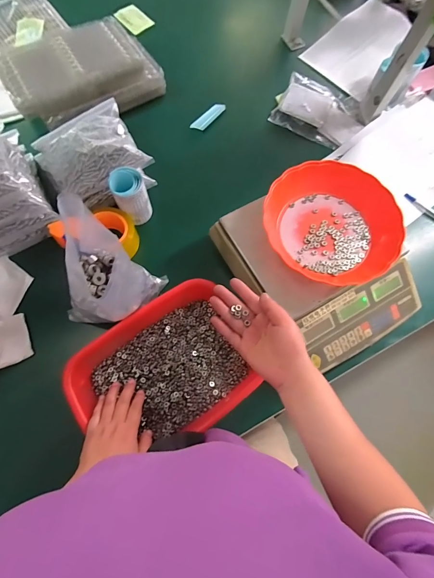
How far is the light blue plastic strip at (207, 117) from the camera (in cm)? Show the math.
Opposite edges: (194, 129), (224, 104)
Actual size ~ 9.0 cm
Apparent size = sqrt((224 - 194)**2 + (129 - 104)**2) = 39 px
Focal length ~ 310 px
Depth = focal length * actual size / apparent size = 310 * 9.0 / 39 = 71.5 cm
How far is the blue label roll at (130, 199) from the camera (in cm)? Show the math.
Opposite edges: (121, 167), (138, 225)
Actual size ~ 11.7 cm
Apparent size = sqrt((138 - 121)**2 + (225 - 167)**2) = 60 px
Depth = focal length * actual size / apparent size = 310 * 11.7 / 60 = 60.5 cm
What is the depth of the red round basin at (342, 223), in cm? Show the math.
Opposite edges: (263, 224), (404, 224)
Actual size ~ 22.5 cm
Apparent size = 404 - 263 = 141 px
Depth = focal length * actual size / apparent size = 310 * 22.5 / 141 = 49.5 cm
